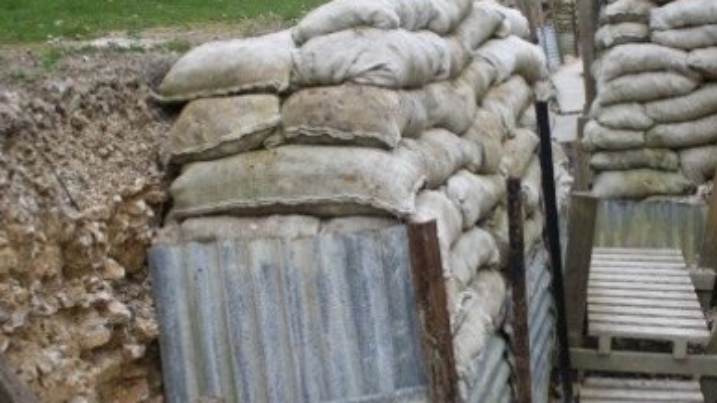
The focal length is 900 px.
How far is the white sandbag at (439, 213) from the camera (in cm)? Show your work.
Opposite edges: (419, 193), (460, 236)
True size ≈ 24.5 cm
Apparent size = √((460 - 419)² + (236 - 193)²) = 59 px
Depth = focal length × true size / apparent size = 900 × 24.5 / 59 = 373.7 cm
